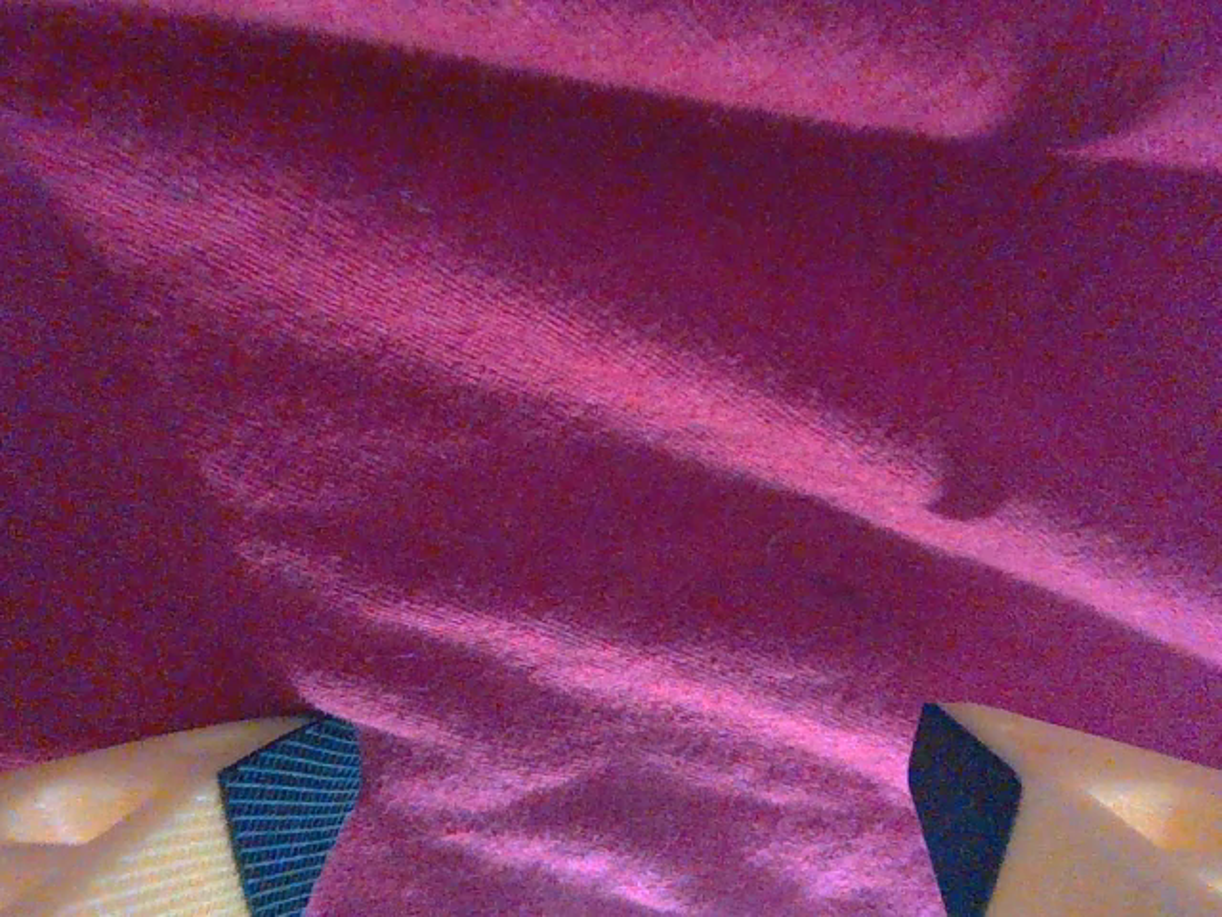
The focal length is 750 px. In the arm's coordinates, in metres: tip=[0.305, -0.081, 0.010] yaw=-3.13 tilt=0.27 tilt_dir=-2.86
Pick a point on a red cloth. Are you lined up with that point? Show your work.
Red cloth: at (690, 411)
Where the gripper would land: (619, 692)
Gap right in the picture: about 0.006 m
Gap up in the picture: about 0.039 m
Picture right, in the arm's axes = (cos(yaw), sin(yaw)) = (cos(-3.13), sin(-3.13)) = (-1.000, -0.012)
Picture up, in the arm's axes = (-sin(yaw), cos(yaw)) = (0.012, -1.000)
Move = gap right * picture right + gap up * picture up = 0.006 * (-1.000, -0.012) + 0.039 * (0.012, -1.000) = (-0.006, -0.039) m
Target = tip + move = (0.305, -0.081) + (-0.006, -0.039) = (0.299, -0.120) m
Distance to move = sqrt((-0.006)^2 + (-0.039)^2) = 0.039 m
Lined up (within 0.02 m)? 0.039 >= 0.02, so no
